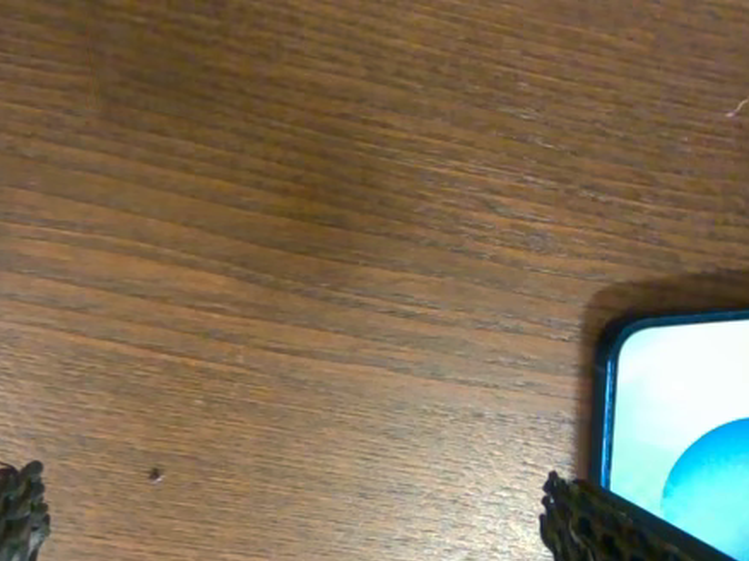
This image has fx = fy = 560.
How far apart sideways are the gripper tips and the phone, and in what direction in centimetres? right 11
Distance from the jaw tips to the phone along the approach axis in centimetres? 4
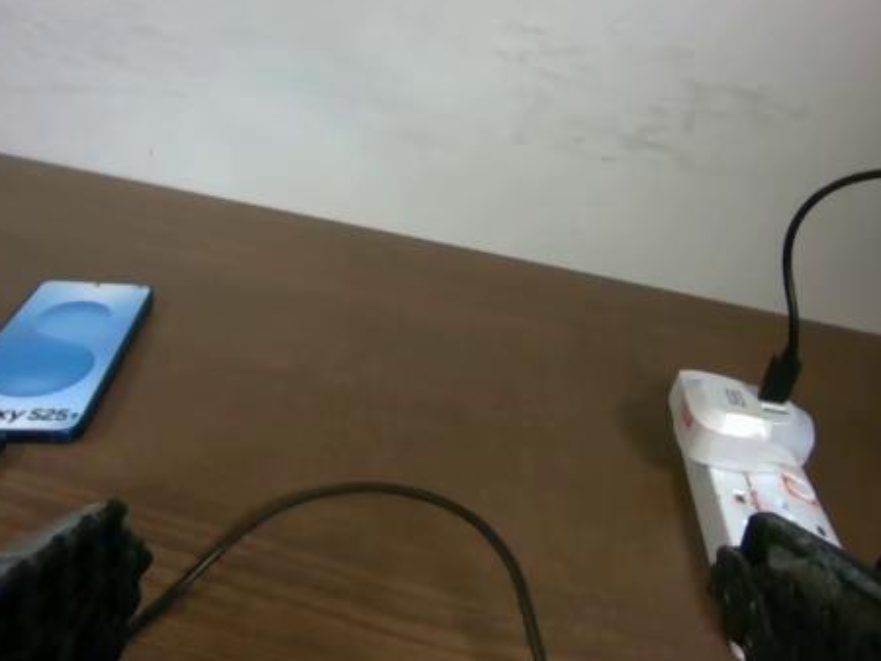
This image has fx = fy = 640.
How far apart sideways are the gripper tips and the phone, and in what direction in centimetres? left 22
Distance from the jaw tips to the phone along the approach axis in centimetres? 21
